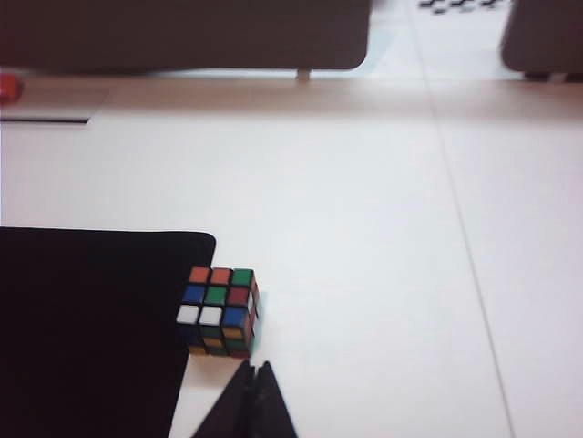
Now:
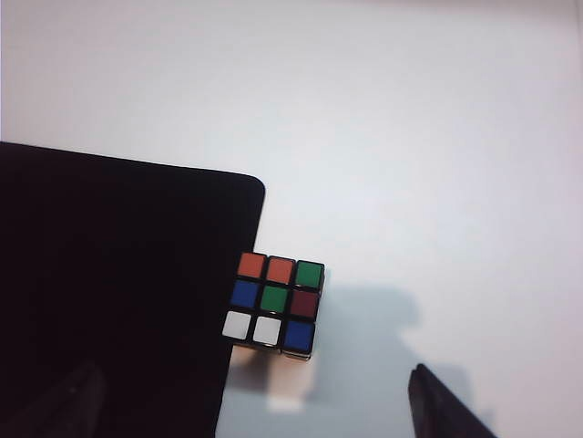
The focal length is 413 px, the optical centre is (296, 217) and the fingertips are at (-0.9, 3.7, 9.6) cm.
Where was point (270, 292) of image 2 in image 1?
[213, 290]
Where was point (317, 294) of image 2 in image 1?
[248, 289]
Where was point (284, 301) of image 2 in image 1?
[224, 295]
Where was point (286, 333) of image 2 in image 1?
[225, 316]
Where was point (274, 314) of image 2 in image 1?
[216, 304]
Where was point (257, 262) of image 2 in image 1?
[204, 272]
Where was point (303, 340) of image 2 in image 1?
[238, 320]
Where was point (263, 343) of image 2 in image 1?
[208, 325]
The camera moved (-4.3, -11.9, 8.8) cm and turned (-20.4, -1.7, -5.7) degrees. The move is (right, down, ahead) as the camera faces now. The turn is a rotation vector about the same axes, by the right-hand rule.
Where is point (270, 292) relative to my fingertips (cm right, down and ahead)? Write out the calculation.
Match in image 1: (213, 290)
Lens distortion: small
Without the rotation = (213, 290) rotated by (20.4, 1.7, 5.7) degrees = (226, 134)
Parallax in y = 134 − 292 = -158 px
Pixels from centre = 134 − 217 = -83 px
Depth = (focal length × move down − pixels from centre × move ahead) ÷ parallax = (413 × (-11.9) − (-83) × 8.8) ÷ (-158) = (-4914.7 − (-730.4)) ÷ (-158) = -4184.3 ÷ (-158) = 26.5 cm
Right of the camera = (x − centre x) × depth ÷ focal length = (270 − 296) × 26.5 ÷ 413 = -1.7 cm
Down from the camera = (y − centre y) × depth ÷ focal length = (292 − 217) × 26.5 ÷ 413 = 4.8 cm
Offset = (right, down, depth) − fingertips = (-1.7, 4.8, 26.5) − (-0.9, 3.7, 9.6) = (-0.8, 1.1, 16.9) cm
Is that point where the fingertips would close? no
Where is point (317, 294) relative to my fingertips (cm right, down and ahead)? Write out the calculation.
Match in image 1: (248, 289)
Lens distortion: small
Without the rotation = (248, 289) rotated by (20.4, 1.7, 5.7) degrees = (261, 136)
Parallax in y = 136 − 294 = -158 px
Pixels from centre = 136 − 217 = -81 px
Depth = (focal length × move down − pixels from centre × move ahead) ÷ parallax = (413 × (-11.9) − (-81) × 8.8) ÷ (-158) = (-4914.7 − (-712.8)) ÷ (-158) = -4201.9 ÷ (-158) = 26.6 cm
Right of the camera = (x − centre x) × depth ÷ focal length = (317 − 296) × 26.6 ÷ 413 = 1.4 cm
Down from the camera = (y − centre y) × depth ÷ focal length = (294 − 217) × 26.6 ÷ 413 = 5.0 cm
Offset = (right, down, depth) − fingertips = (1.4, 5.0, 26.6) − (-0.9, 3.7, 9.6) = (2.3, 1.3, 17.0) cm
Is that point where the fingertips would close? no
